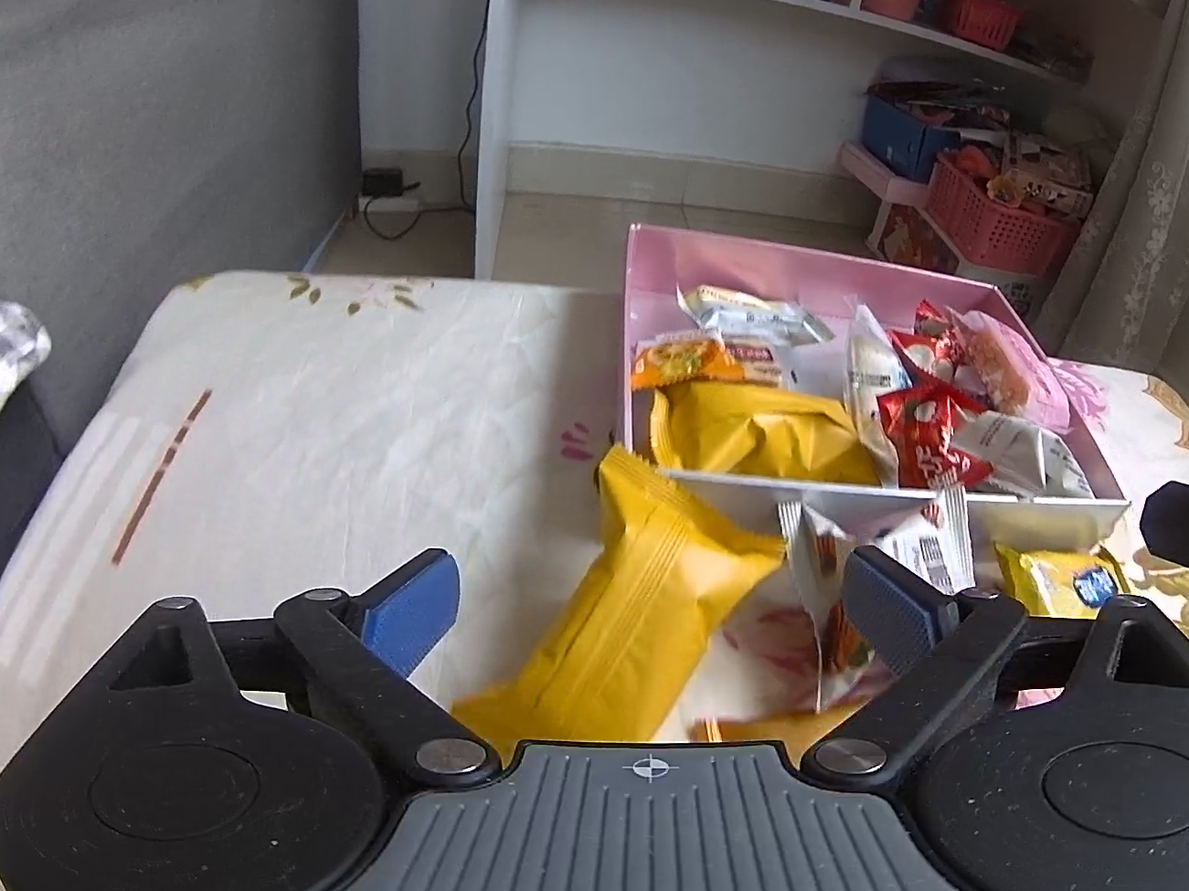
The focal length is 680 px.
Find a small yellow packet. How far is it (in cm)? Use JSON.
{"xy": [747, 429], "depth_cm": 27.6}
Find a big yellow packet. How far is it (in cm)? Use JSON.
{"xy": [605, 677], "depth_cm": 19.2}
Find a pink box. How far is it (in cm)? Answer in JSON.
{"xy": [665, 260], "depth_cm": 40.4}
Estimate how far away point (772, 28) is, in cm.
103.9
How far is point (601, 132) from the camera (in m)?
1.152
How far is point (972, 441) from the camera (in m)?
0.298
